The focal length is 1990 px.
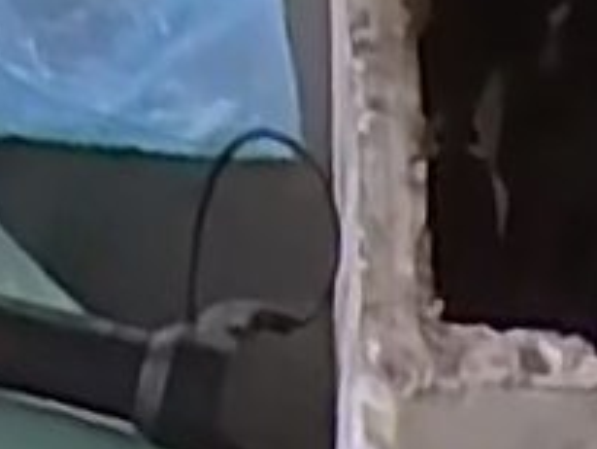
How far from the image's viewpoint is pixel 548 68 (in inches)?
32.62

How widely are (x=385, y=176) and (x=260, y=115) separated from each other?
213 mm

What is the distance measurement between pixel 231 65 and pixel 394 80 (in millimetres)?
178

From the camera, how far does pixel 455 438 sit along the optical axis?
23.01 inches

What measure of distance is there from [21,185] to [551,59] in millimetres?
224

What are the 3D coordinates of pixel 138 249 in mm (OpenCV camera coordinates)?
(-64, 10, 802)

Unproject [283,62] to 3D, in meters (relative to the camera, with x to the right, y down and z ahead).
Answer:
(-0.006, -0.068, 0.834)

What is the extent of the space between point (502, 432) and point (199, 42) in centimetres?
28.8

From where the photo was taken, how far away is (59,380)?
0.692 meters

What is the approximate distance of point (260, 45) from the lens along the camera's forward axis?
82.9cm

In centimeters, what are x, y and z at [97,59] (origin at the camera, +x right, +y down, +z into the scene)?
(-7.9, -6.5, 79.7)

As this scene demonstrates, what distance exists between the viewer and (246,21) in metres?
0.825

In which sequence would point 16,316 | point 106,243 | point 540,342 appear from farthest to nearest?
point 106,243 > point 16,316 > point 540,342

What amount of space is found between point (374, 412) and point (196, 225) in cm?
20.1

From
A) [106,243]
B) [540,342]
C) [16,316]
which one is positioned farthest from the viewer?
[106,243]

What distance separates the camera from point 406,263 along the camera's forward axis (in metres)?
0.598

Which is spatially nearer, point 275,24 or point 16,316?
point 16,316

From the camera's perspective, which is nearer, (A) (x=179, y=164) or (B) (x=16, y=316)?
(B) (x=16, y=316)

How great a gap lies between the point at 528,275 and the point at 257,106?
0.147 m

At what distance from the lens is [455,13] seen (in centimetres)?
85.1

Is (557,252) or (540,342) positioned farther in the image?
(557,252)

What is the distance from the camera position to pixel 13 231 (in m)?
0.781

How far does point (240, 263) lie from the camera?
817 mm
